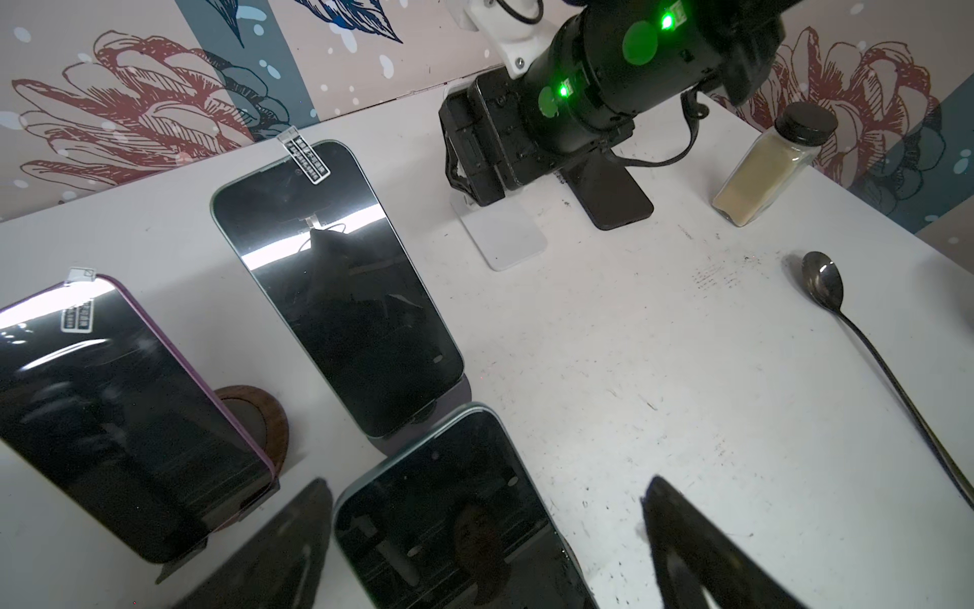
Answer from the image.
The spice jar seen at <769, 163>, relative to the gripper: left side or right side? Looks like right.
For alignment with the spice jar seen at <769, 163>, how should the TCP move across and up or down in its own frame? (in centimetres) Shift 26.7 centimetres to the right and 4.8 centimetres up.
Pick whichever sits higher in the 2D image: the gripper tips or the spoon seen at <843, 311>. The spoon seen at <843, 311> is higher in the 2D image.
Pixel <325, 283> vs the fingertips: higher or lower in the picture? Pixel <325, 283> is higher in the picture.
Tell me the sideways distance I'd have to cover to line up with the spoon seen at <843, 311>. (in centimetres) Probably 34.1 centimetres to the right.
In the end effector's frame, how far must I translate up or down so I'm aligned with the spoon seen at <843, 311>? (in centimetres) The up/down offset of the spoon seen at <843, 311> from the tool axis, in the end effector's frame, is 6.9 centimetres down.
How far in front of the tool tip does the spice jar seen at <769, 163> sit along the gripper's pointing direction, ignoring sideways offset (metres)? Something like 0.276 metres.
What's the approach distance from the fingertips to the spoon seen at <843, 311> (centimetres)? Roughly 22.0 centimetres ahead of the tips.
